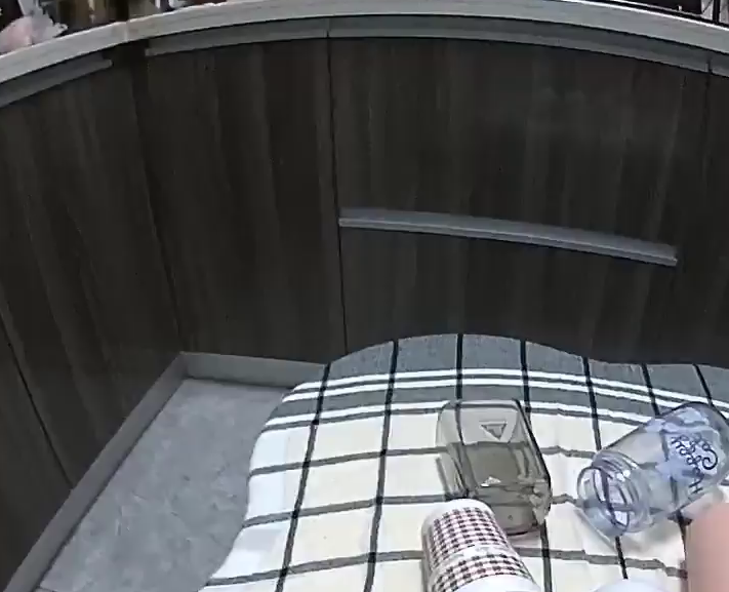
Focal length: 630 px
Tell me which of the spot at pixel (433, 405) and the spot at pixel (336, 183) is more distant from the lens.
The spot at pixel (336, 183)

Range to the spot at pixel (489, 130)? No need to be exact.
101 centimetres

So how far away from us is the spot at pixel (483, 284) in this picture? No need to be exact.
114 centimetres

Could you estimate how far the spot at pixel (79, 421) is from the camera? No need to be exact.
105 centimetres

